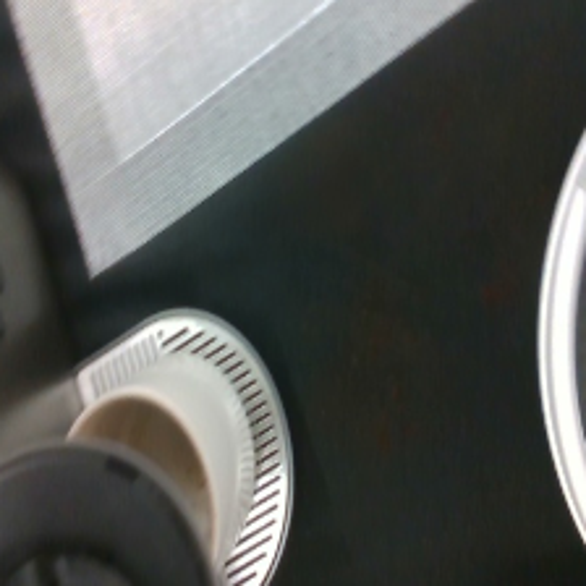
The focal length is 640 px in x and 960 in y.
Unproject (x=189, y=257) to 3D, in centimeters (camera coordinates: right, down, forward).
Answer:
(-8.0, -1.7, 45.6)

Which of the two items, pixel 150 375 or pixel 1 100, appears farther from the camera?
pixel 1 100

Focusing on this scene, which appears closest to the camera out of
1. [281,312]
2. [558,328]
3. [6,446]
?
[6,446]

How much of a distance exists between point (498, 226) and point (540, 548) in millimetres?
146

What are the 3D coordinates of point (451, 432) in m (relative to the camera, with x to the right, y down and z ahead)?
(0.101, 0.063, 0.438)

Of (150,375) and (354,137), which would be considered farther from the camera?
(354,137)

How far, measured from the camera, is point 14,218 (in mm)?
432

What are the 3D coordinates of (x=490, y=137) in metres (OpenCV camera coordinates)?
(0.124, -0.069, 0.428)

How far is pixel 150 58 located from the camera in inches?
18.02

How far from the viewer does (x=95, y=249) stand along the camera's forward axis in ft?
1.522

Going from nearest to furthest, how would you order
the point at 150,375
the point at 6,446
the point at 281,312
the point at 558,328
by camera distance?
1. the point at 6,446
2. the point at 150,375
3. the point at 558,328
4. the point at 281,312

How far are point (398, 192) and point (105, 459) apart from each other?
10.96 inches

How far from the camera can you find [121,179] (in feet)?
1.516

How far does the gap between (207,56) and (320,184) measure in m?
0.100

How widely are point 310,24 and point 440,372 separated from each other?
0.598 ft

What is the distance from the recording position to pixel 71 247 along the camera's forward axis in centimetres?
46.5

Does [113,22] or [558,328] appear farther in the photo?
[113,22]

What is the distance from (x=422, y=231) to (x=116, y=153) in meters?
0.220

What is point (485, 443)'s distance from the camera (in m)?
0.435

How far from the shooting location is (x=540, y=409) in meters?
0.430

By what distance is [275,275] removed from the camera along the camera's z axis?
17.68 inches

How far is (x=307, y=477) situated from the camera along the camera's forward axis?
451mm

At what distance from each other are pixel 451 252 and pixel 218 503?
194mm
